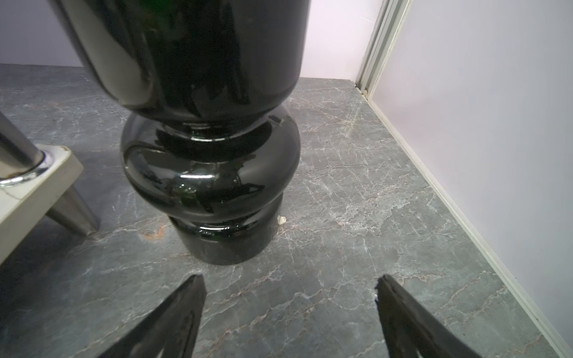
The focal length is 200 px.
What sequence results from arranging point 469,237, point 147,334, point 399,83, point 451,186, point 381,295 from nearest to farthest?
point 147,334, point 381,295, point 469,237, point 451,186, point 399,83

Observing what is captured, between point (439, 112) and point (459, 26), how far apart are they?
0.348ft

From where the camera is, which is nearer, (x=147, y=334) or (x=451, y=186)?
(x=147, y=334)

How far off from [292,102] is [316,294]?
277 mm

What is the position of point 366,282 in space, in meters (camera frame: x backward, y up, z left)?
(-0.170, -0.086, -0.067)

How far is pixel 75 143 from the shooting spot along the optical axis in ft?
0.752

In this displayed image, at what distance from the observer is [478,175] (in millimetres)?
250

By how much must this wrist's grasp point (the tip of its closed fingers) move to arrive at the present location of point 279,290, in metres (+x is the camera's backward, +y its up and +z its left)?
(-0.063, -0.035, 0.007)

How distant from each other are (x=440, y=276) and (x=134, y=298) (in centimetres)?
25.1

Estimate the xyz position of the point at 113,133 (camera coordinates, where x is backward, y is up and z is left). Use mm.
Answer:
(-247, 46, 215)

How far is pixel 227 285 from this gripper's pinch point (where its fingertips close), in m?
0.083

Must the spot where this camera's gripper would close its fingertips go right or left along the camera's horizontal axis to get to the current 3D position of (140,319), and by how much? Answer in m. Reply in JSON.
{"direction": "left", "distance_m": 0.101}

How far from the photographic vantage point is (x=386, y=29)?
39.3cm

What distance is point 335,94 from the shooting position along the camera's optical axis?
1.257 feet

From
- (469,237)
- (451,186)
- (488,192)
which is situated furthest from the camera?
(451,186)

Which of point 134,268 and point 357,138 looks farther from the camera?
point 357,138

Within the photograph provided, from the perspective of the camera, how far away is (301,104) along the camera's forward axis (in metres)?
0.345

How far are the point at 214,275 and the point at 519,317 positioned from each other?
0.255 m

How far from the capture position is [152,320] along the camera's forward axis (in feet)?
0.221

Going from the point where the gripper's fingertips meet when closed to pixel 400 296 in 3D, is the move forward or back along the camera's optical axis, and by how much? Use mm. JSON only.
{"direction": "back", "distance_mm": 19}

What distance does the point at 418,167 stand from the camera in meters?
0.275

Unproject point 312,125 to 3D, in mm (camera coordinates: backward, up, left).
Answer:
(-309, 70, -38)

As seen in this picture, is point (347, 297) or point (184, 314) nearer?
point (184, 314)

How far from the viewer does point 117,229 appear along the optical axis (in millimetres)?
173

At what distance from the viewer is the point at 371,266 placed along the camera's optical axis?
0.179m

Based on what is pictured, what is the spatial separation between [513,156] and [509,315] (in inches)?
6.04

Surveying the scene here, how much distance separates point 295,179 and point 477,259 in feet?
0.645
